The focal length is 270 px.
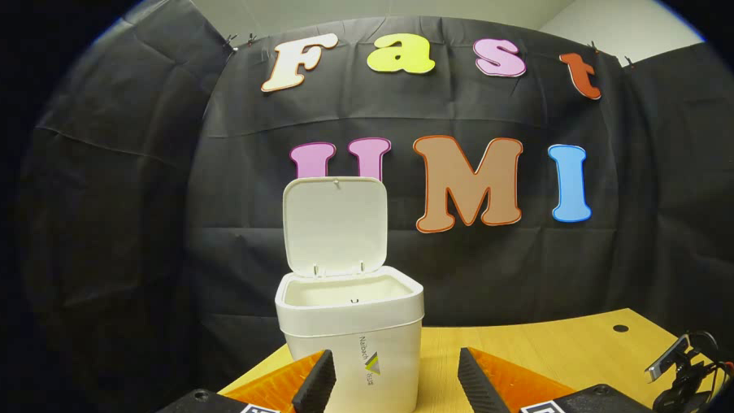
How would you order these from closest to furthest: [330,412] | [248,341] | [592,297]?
[330,412] → [592,297] → [248,341]

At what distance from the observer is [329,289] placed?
43.8 centimetres

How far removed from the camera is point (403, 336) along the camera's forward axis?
27.8 cm

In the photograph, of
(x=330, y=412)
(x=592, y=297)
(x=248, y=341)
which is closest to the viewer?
(x=330, y=412)

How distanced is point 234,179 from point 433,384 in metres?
0.868

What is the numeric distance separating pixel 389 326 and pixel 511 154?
628 mm

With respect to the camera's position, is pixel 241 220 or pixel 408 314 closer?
pixel 408 314

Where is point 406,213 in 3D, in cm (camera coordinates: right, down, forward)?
(10.7, 2.1, 70.2)

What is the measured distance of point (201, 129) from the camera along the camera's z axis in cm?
80.7

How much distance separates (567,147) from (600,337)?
63.1cm

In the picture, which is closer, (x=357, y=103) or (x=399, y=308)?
(x=399, y=308)

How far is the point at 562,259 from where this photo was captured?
601 millimetres

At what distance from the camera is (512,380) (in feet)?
0.257

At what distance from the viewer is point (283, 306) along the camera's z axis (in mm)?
268

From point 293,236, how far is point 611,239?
3.011 feet

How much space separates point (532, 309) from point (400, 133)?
748mm

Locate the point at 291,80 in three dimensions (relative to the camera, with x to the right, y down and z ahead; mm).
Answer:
(-277, -505, 780)

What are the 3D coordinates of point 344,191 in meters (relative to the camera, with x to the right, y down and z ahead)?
(-0.040, -0.030, 0.451)

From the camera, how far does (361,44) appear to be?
75.1 cm

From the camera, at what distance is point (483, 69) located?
659 mm

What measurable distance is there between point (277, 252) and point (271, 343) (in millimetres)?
387

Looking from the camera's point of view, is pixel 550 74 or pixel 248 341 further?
pixel 248 341

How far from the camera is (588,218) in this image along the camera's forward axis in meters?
0.569
